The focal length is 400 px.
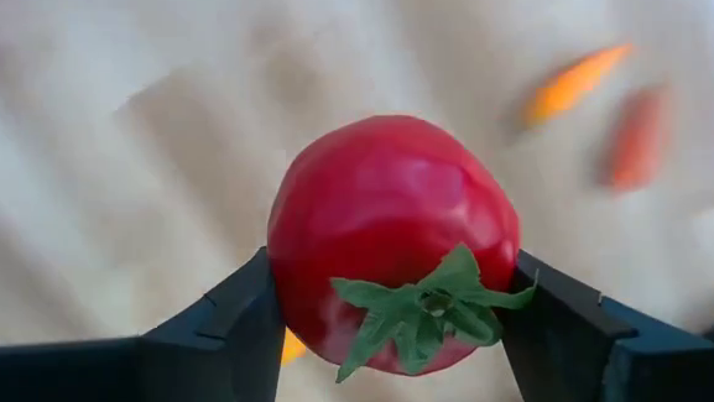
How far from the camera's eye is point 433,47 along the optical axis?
19.9 centimetres

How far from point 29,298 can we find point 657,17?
0.369 metres

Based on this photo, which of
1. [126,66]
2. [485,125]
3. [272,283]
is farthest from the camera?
[485,125]

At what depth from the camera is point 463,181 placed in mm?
87

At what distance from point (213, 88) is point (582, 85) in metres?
0.190

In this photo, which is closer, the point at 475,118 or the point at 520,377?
the point at 520,377

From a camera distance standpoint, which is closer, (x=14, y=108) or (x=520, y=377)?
(x=520, y=377)

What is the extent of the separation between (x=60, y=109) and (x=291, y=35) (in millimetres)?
117

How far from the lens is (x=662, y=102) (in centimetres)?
21.9

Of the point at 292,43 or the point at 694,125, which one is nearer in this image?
the point at 292,43

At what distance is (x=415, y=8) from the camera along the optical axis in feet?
0.632

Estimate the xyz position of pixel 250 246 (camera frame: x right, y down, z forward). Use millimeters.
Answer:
(-59, 25, 224)

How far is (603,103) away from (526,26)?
0.062 metres

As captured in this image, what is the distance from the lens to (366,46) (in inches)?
7.72

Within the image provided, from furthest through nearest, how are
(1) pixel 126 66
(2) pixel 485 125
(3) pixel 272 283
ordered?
(2) pixel 485 125
(1) pixel 126 66
(3) pixel 272 283

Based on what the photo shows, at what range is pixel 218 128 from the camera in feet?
0.663

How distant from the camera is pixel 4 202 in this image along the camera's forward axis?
20.3cm

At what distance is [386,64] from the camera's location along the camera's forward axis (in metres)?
0.200

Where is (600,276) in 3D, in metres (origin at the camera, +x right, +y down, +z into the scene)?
(0.155, 0.048, 0.252)

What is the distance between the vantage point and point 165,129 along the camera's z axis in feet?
0.655

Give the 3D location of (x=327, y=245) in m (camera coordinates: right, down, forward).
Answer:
(-0.006, 0.009, 0.085)

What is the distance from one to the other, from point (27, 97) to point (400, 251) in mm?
204

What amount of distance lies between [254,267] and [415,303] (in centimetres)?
3.6
